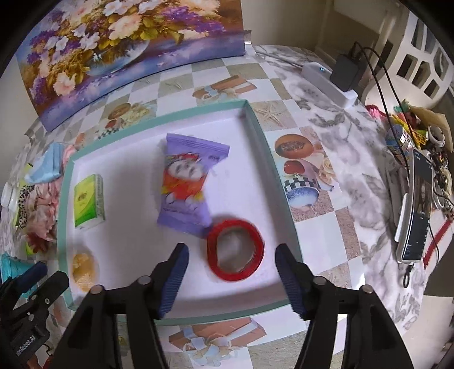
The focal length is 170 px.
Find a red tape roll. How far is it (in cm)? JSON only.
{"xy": [251, 267], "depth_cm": 15.6}
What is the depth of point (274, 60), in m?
0.28
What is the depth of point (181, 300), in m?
0.15
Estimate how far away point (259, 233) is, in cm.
16.6
